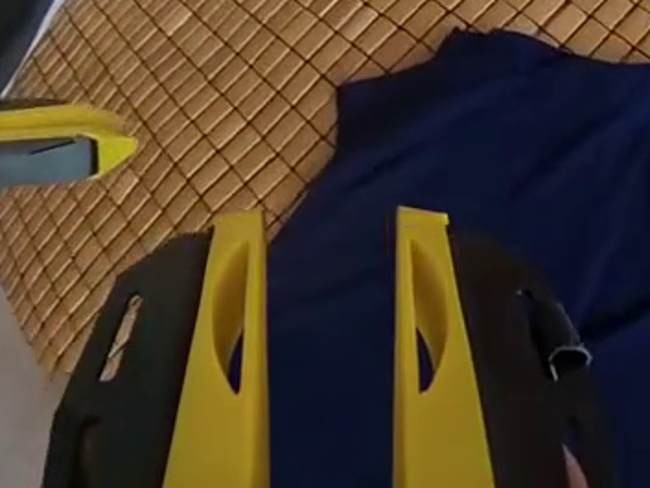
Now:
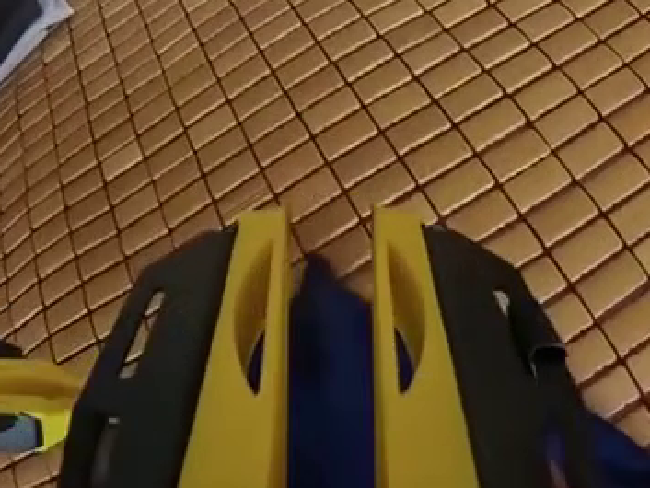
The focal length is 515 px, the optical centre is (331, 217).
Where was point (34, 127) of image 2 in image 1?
[95, 33]
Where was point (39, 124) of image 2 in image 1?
[98, 29]
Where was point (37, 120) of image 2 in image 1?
[96, 27]
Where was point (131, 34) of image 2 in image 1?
out of view
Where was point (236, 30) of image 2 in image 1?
out of view
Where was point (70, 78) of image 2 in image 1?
out of view
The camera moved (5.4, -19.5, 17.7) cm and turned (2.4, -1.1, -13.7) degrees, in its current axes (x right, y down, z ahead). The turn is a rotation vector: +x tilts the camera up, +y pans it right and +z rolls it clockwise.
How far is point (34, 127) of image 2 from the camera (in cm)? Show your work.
Match in image 1: (95, 33)
Lens distortion: too large to triangulate
Estimated depth: about 44.9 cm
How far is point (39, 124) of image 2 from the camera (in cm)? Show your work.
Match in image 1: (98, 29)
Lens distortion: too large to triangulate
Estimated depth: about 44.7 cm
